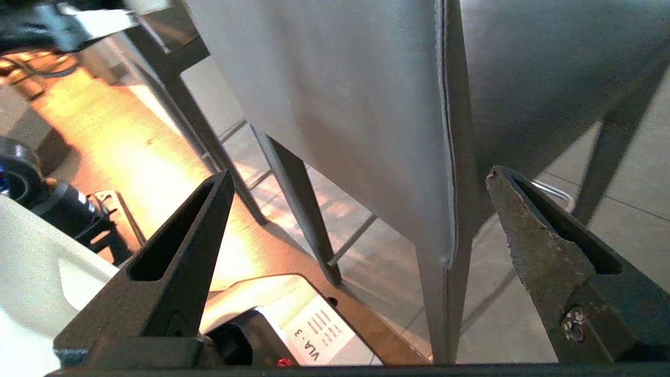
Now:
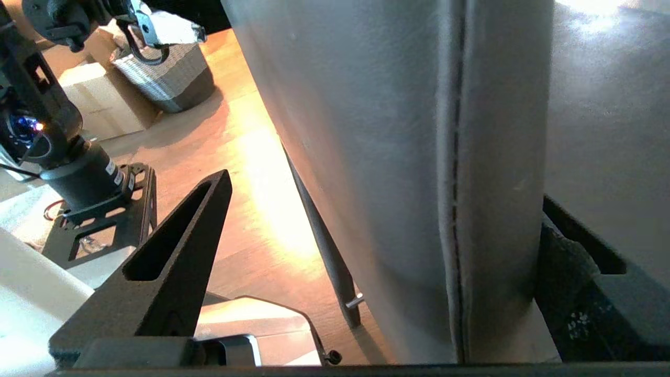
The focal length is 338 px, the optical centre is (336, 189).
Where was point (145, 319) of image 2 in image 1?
on the gripper
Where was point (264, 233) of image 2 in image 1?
hidden
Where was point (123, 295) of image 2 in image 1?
on the gripper
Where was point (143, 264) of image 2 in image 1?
on the gripper
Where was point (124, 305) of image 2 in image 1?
on the gripper
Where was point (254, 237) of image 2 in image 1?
hidden
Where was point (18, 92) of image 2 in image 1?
out of view
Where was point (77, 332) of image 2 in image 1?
on the gripper
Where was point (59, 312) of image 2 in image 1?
out of view
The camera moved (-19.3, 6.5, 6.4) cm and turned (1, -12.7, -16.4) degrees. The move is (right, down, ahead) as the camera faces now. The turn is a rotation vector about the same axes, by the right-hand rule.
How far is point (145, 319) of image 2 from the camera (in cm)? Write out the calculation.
In image 1: it moves with the camera, so can't triangulate
Estimated depth ≈ 6.8 cm
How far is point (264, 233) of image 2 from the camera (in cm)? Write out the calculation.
In image 1: hidden, so can't triangulate
Estimated depth ≈ 104.1 cm
